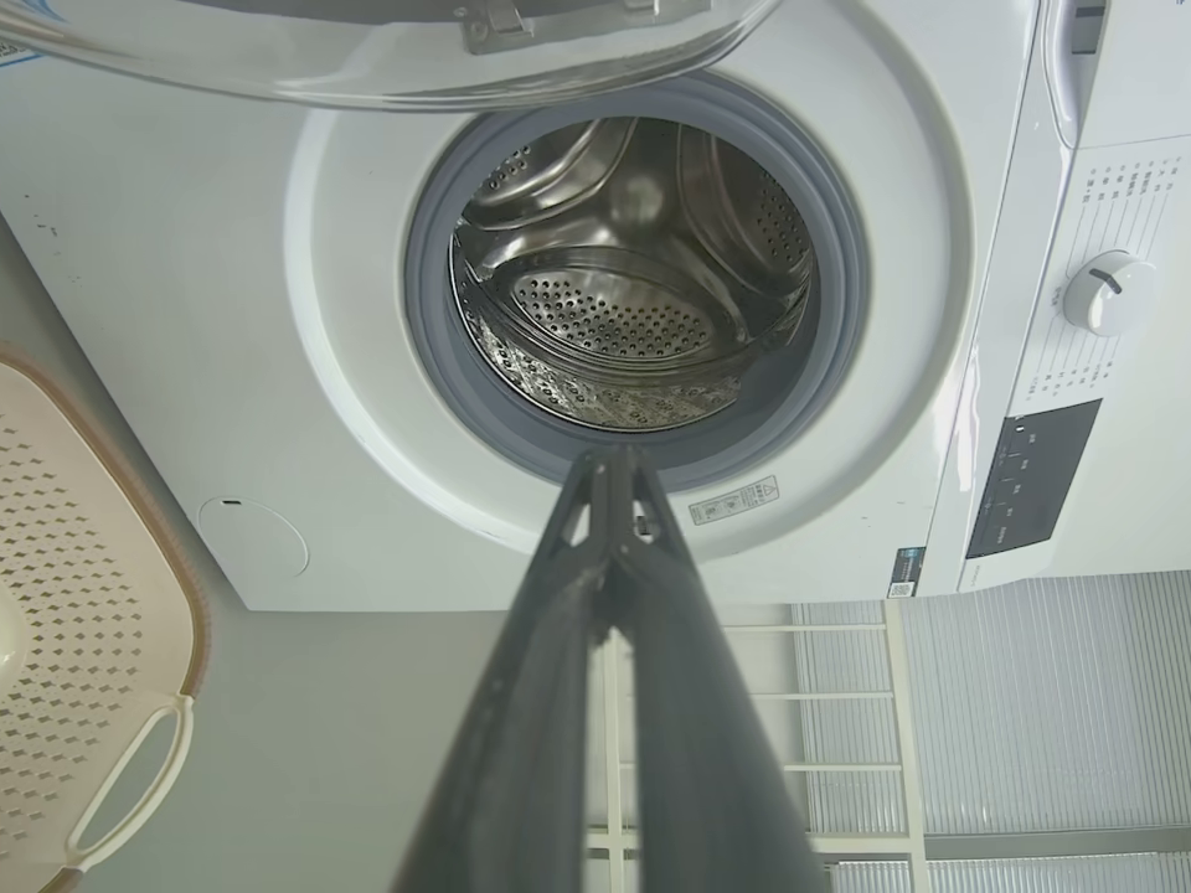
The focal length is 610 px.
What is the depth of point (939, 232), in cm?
40.8
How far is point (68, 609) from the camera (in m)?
0.441
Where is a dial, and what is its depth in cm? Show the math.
Position in the image: (1108, 302)
Opposite edges: (1094, 332), (1130, 255)
Apparent size = sqrt((1130 - 1094)**2 + (332 - 255)**2) = 85 px
Real size ~ 5.5 cm
Distance from the camera = focal length * real size / apparent size = 610 * 5.5 / 85 = 39.5 cm
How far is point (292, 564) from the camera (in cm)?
61.8
